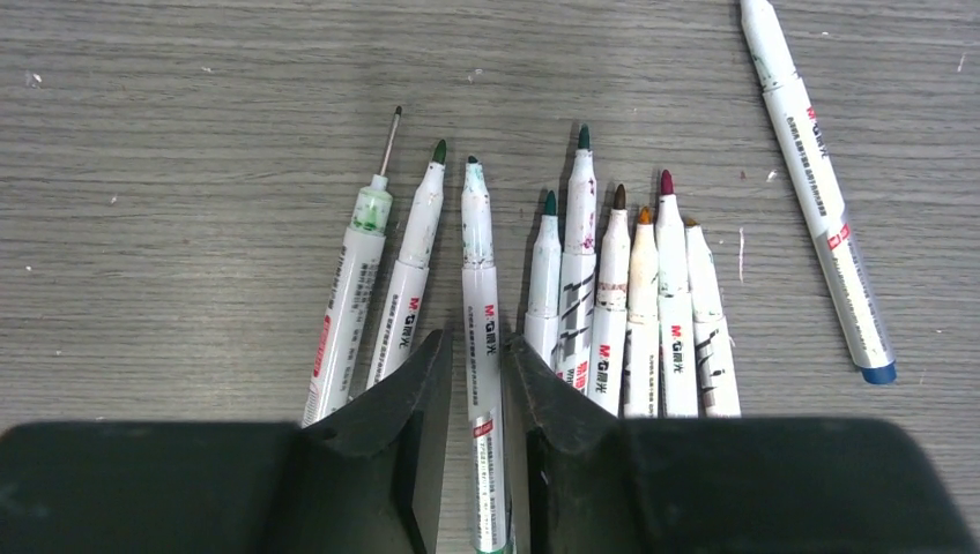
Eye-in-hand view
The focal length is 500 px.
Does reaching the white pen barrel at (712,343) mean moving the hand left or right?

right

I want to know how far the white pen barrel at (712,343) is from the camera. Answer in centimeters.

15.0

